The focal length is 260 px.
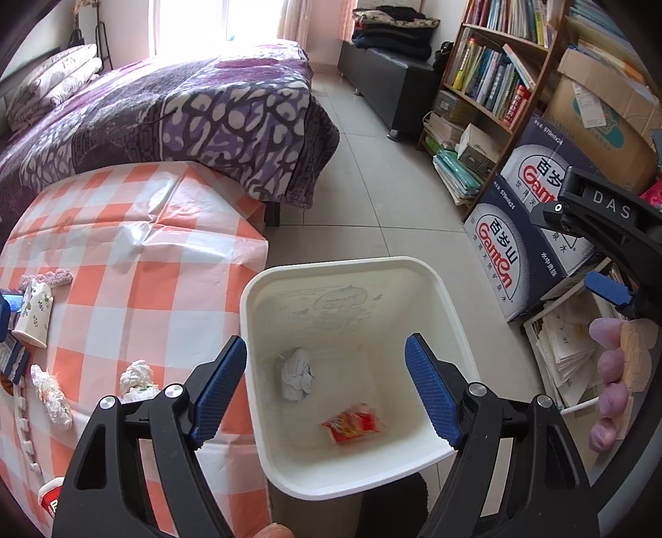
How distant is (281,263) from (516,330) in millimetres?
675

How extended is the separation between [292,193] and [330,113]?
963 millimetres

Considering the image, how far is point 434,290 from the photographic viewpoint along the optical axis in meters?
0.282

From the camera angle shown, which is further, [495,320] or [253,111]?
[495,320]

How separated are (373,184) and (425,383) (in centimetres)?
81.4

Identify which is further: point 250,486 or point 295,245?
point 295,245

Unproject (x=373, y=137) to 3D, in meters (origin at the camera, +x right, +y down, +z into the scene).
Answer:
(0.217, -0.631, 1.042)

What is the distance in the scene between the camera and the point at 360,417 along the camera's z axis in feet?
1.266

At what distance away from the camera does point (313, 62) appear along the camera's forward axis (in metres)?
1.698

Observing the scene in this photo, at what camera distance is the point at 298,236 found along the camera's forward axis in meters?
0.636

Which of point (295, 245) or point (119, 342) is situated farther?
point (295, 245)

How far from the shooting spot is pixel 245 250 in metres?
0.277

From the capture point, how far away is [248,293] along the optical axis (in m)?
0.237

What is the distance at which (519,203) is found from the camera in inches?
20.15

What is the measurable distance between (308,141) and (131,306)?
0.407 m

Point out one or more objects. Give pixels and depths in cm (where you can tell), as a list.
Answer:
- white bin (451, 306): 26.2 cm
- red noodle cup (50, 497)
- orange checked table (137, 269): 22.6 cm
- crumpled white paper ball (297, 375): 40.7 cm
- patterned paper cup (33, 315)
- purple bed (174, 108): 33.3 cm

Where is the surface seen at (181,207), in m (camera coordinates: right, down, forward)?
(-0.199, -0.092, 0.302)

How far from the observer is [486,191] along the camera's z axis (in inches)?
24.85
